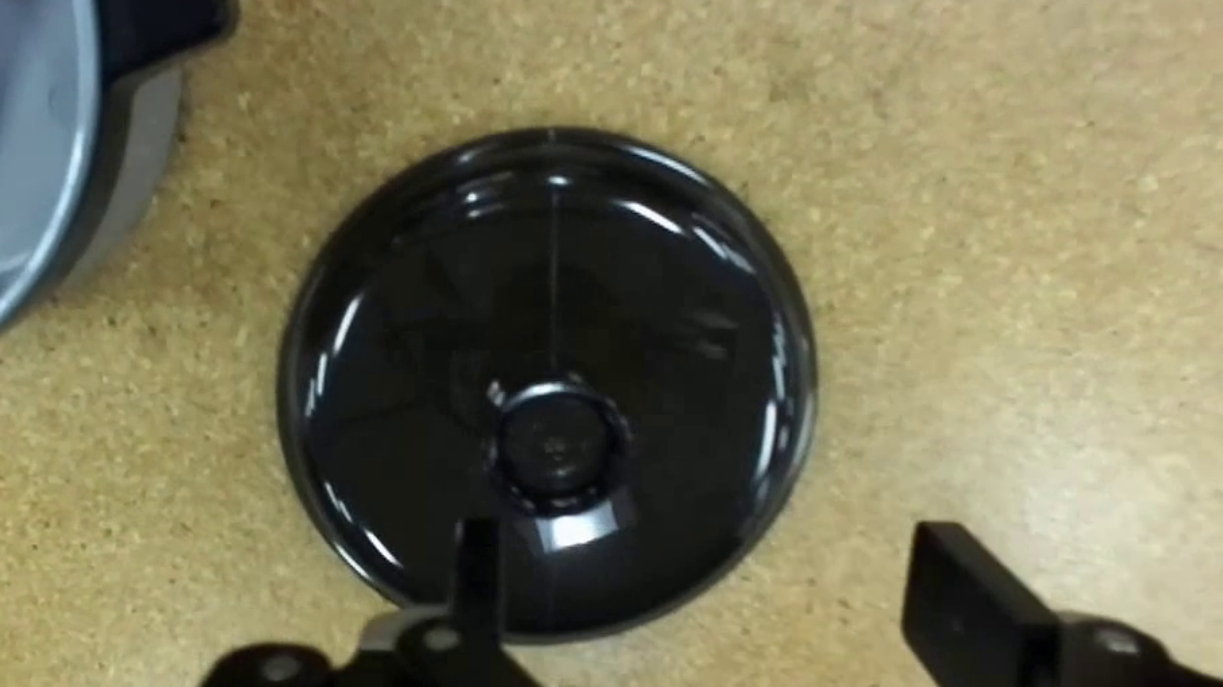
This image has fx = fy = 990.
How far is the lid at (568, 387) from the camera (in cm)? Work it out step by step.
True span: about 12.2 cm
Edge pixels: (297, 305), (802, 459)
Span in the image = sqrt((802 - 297)^2 + (459 - 305)^2) = 528 px
Depth = focal length * true span / span in the image = 990 * 12.2 / 528 = 22.9 cm
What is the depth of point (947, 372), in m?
0.234
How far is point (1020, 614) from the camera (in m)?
0.131
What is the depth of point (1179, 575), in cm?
25.1
